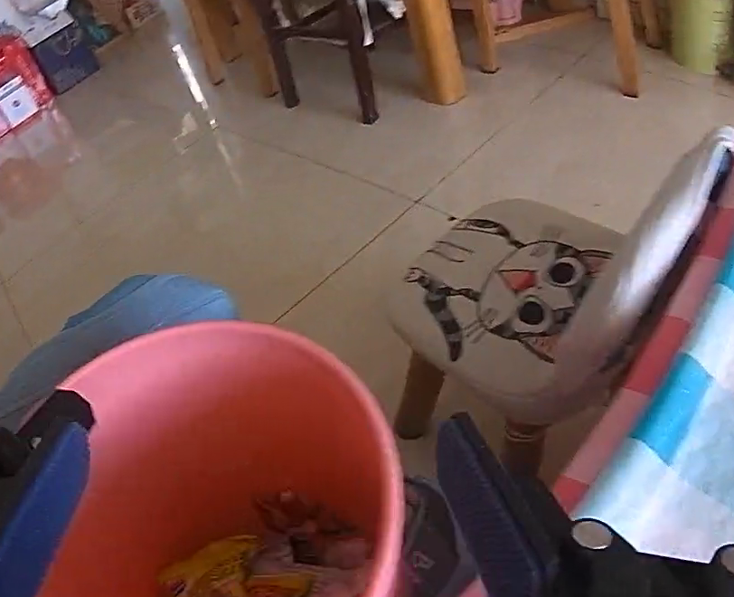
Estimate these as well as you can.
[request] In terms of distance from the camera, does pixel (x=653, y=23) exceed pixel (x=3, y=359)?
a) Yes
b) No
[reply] a)
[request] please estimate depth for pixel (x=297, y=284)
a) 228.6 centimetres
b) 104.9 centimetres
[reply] b)
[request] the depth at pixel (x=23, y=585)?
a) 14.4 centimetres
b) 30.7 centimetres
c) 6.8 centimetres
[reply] c)
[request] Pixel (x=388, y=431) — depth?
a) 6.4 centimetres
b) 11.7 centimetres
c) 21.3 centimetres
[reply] c)
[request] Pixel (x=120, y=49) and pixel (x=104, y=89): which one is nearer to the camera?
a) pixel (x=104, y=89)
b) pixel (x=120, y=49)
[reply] a)
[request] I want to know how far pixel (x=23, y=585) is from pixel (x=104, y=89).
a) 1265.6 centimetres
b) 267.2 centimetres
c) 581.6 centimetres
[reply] b)
